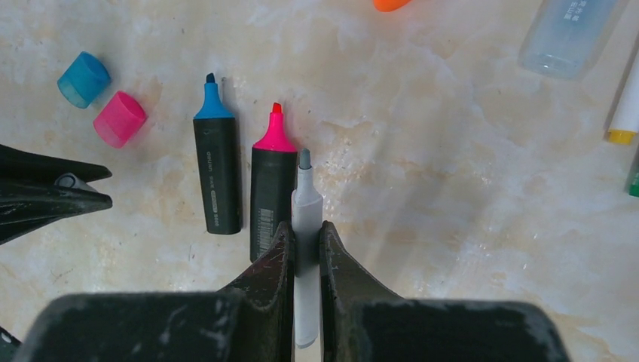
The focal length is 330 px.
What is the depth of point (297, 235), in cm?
12.3
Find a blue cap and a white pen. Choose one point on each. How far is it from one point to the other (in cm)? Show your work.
Blue cap: pixel (85, 79), depth ≈ 22.3 cm
White pen: pixel (307, 197), depth ≈ 12.1 cm
Gap across the image ≈ 17.6 cm
Depth gap = 22.3 - 12.1 = 10.2 cm
Total distance = √(gap across the image² + depth gap²) = √(17.6² + 10.2²) = 20.3 cm
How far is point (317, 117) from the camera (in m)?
0.190
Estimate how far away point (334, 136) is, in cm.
18.9
